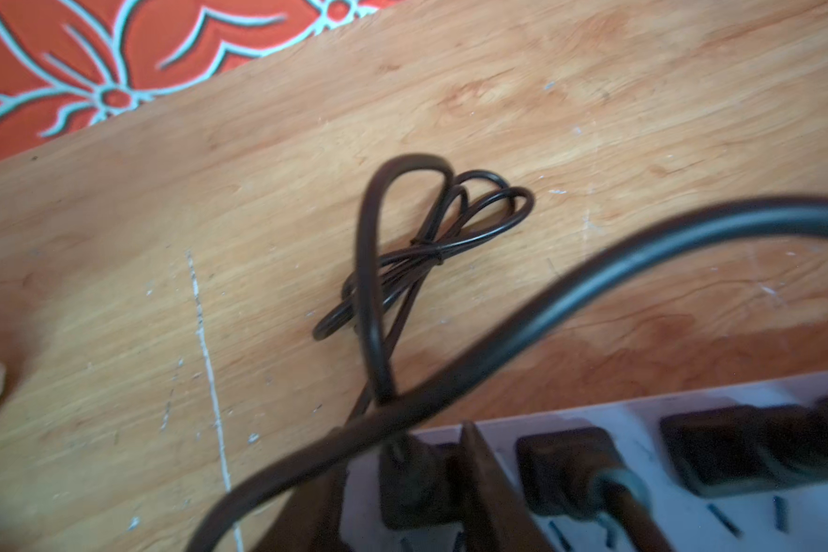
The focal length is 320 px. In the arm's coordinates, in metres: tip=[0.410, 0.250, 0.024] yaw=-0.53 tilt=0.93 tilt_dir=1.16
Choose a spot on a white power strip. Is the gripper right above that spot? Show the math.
White power strip: pixel (698, 519)
Going straight down, the gripper lands at: (404, 443)
Offset right in the picture ≈ 0.075 m
Offset up in the picture ≈ -0.015 m
Picture right, in the arm's axes = (cos(yaw), sin(yaw)) = (cos(-0.53), sin(-0.53)) = (0.863, -0.506)
Picture up, in the arm's axes = (-sin(yaw), cos(yaw)) = (0.506, 0.863)
Move = offset right × picture right + offset up × picture up = 0.075 × (0.863, -0.506) + (-0.015) × (0.506, 0.863) = (0.057, -0.051) m
New position = tip + move = (0.410, 0.250) + (0.057, -0.051) = (0.467, 0.199) m
Distance to move = √(0.057² + (-0.051)²) = 0.076 m
Lined up (within 0.02 m)? 0.076 ≥ 0.02, so no
